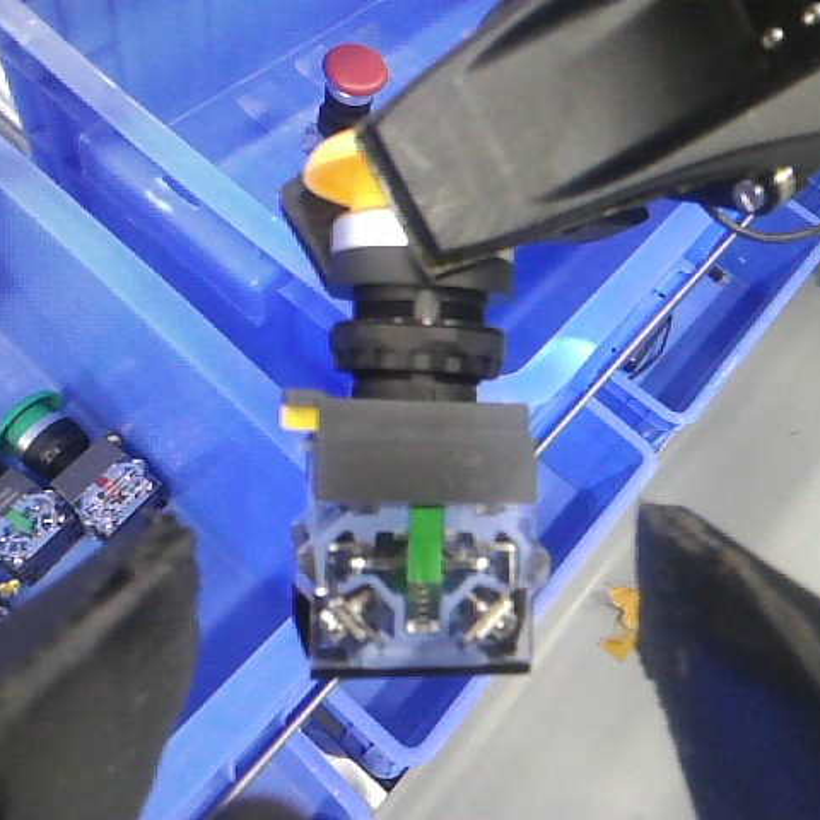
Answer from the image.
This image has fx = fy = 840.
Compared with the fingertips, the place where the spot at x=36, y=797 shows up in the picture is lower.
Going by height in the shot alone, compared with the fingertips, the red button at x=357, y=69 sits higher.
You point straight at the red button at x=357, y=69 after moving 2.4 centimetres left and 6.6 centimetres up.
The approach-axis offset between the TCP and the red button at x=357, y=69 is 43.5 centimetres.
